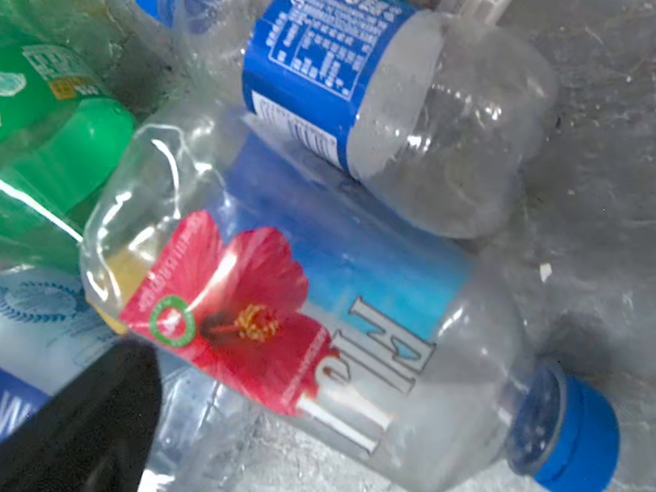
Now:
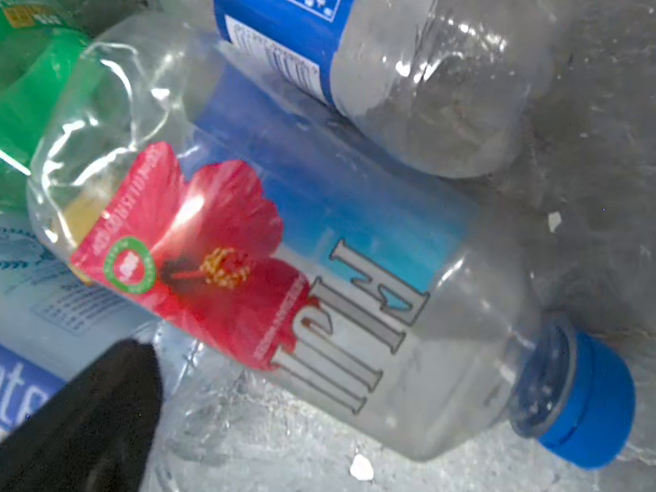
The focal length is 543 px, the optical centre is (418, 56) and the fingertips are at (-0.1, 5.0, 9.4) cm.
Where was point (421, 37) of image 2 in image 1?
[427, 112]
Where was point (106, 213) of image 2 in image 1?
[151, 274]
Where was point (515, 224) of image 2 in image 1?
[510, 276]
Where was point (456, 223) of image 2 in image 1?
[457, 279]
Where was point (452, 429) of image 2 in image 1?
[456, 467]
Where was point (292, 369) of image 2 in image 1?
[313, 414]
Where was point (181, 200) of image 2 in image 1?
[218, 262]
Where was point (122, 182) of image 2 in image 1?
[166, 246]
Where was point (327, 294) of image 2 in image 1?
[346, 345]
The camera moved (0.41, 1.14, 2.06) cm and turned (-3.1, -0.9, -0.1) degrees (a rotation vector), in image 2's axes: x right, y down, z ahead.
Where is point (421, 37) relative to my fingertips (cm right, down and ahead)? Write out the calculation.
Same point in image 1: (427, 112)
Lens distortion: small, but non-square pixels can throw off triangulation
Depth ≈ 13.1 cm
Right of the camera = (x − centre x) × depth ÷ focal length = (421 − 418) × 13.1 ÷ 543 = 0.1 cm
Down from the camera = (y − centre y) × depth ÷ focal length = (37 − 56) × 13.1 ÷ 543 = -0.5 cm
From the fingertips = (right, down, depth) − fingertips = (0.1, -0.5, 13.1) − (-0.1, 5.0, 9.4) = (0.2, -5.5, 3.7) cm
Between the fingers? no
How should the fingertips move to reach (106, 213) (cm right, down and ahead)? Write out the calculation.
Same point in image 1: (151, 274)
Lens distortion: small
Corrected for the turn = (151, 274) rotated by (3.1, 0.9, 0.1) degrees = (166, 239)
Disparity in x = 166 − 106 = 60 px
Pixels from centre = 166 − 418 = -252 px
Depth = (focal length × move right − pixels from centre × move ahead) ÷ disparity = (543 × 0.41 − (-252) × 2.06) ÷ 60 = (222.63 − (-519.12)) ÷ 60 = 741.75 ÷ 60 = 12.4 cm
Right of the camera ≈ -7.1 cm
Down from the camera ≈ 3.4 cm
From the fingertips = (right, down, depth) − fingertips = (-7.1, 3.4, 12.4) − (-0.1, 5.0, 9.4) = (-7.0, -1.6, 3.0) cm
Between the fingers? no
